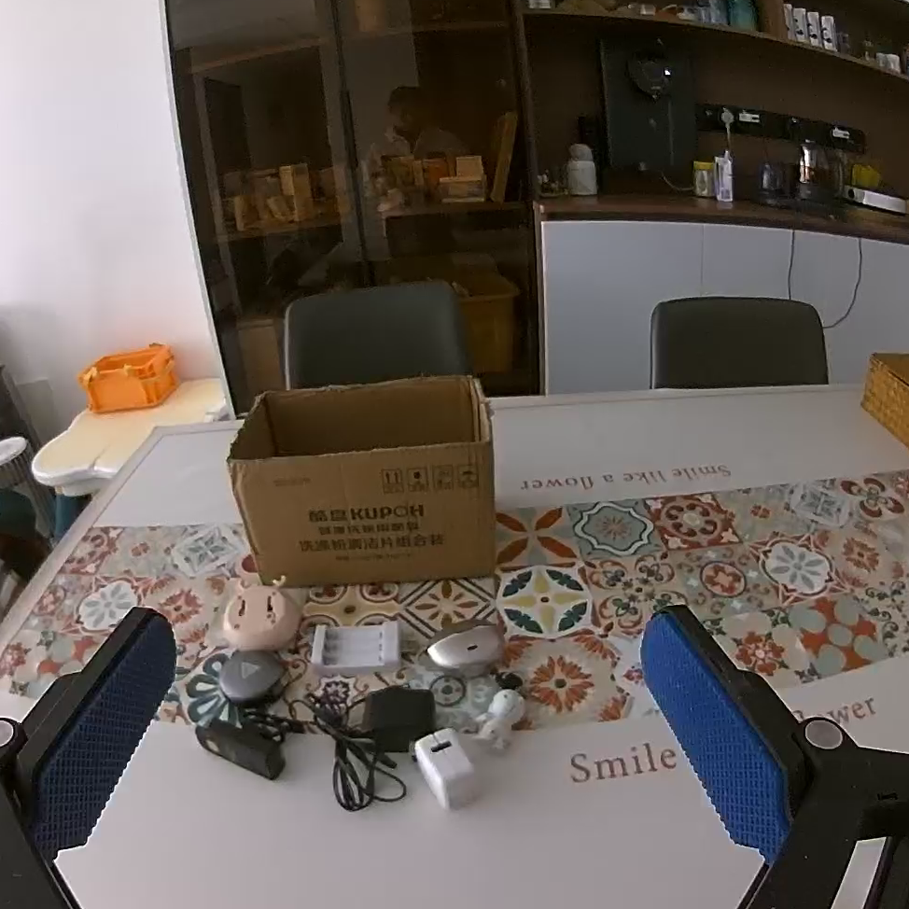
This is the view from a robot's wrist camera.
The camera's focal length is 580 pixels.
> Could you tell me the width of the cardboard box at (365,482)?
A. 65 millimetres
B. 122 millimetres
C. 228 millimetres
C. 228 millimetres
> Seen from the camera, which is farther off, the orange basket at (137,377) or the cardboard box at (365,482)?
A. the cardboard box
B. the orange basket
B. the orange basket
